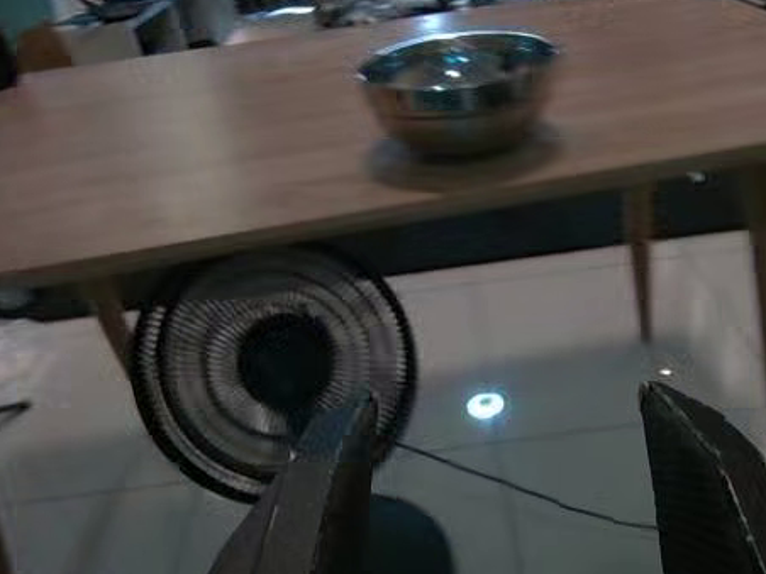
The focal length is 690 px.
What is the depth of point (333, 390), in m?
0.88
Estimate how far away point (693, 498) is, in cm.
8.9
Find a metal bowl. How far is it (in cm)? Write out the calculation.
Pixel: (448, 93)
Opposite edges: (370, 100), (549, 87)
Span in the image = sqrt((549 - 370)^2 + (100 - 87)^2) = 179 px
True span ≈ 15.9 cm
Depth = focal length * true span / span in the image = 690 * 15.9 / 179 = 61.3 cm
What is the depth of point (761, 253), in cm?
72.3
